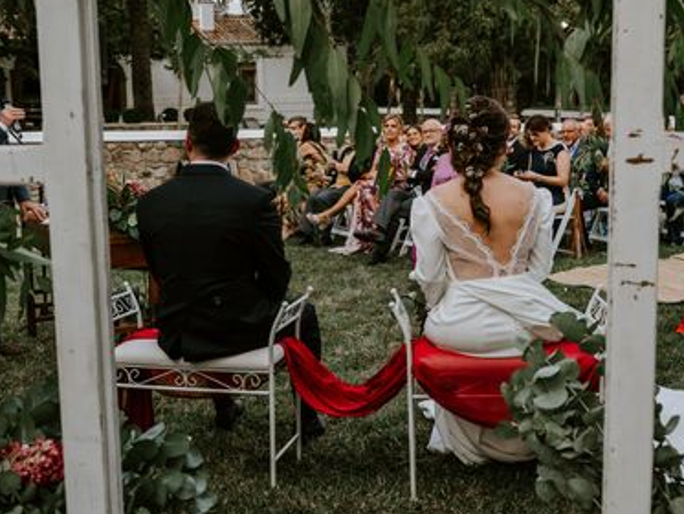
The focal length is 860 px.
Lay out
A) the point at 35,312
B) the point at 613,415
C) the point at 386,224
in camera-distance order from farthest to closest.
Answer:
the point at 386,224 → the point at 35,312 → the point at 613,415

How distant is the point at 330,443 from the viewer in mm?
4115

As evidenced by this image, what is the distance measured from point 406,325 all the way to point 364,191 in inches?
227

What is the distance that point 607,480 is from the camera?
170 cm

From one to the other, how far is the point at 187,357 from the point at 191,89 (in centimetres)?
215

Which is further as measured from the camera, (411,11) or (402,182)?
(411,11)

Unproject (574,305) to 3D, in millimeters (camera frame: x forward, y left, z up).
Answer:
(6433, -1745, -362)

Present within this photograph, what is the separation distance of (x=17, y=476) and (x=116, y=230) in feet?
11.7

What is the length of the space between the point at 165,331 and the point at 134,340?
0.29m

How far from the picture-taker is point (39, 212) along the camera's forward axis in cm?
543

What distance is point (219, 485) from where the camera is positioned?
3.68m

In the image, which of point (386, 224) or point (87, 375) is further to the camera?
point (386, 224)

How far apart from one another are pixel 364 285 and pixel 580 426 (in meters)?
5.66

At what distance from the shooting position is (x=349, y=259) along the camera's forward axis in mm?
8819

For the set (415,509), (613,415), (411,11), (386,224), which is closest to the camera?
(613,415)

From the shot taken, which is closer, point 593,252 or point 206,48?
point 206,48

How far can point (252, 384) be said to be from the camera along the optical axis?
369 cm

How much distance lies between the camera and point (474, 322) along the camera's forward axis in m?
3.63

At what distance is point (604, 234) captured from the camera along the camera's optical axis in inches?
359

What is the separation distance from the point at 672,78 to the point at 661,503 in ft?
3.43

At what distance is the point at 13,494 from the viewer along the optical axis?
179cm

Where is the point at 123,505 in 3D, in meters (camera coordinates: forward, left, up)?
(1.85, 0.46, -0.52)

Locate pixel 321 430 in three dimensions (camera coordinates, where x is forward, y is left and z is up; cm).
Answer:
(416, 9, -82)
